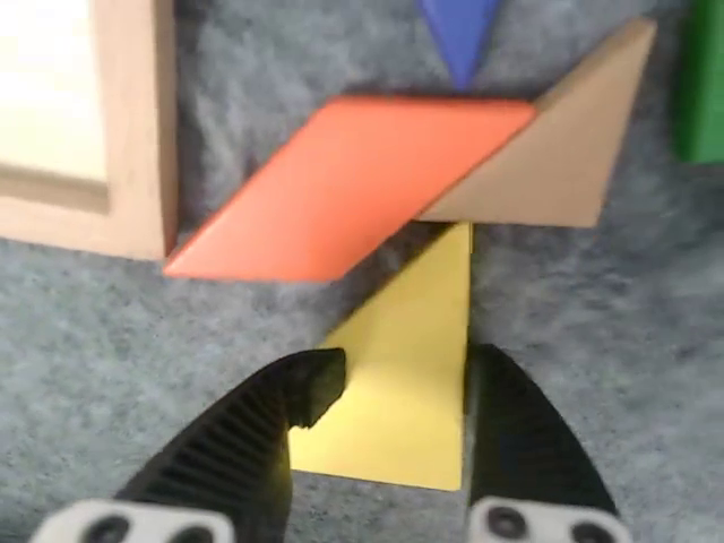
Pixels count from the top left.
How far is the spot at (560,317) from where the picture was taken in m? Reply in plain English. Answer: It's about 0.111 m away.
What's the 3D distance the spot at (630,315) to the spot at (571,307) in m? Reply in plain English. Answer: I'd say 0.013 m.
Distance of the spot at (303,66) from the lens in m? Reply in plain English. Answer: The spot at (303,66) sits about 0.085 m away.
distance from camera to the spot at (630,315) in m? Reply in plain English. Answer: The depth is 0.109 m.
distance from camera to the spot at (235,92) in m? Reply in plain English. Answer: It's roughly 0.088 m from the lens.
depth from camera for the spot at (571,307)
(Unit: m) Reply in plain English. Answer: The camera is 0.109 m from the spot at (571,307).
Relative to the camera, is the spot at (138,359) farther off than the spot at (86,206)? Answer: yep
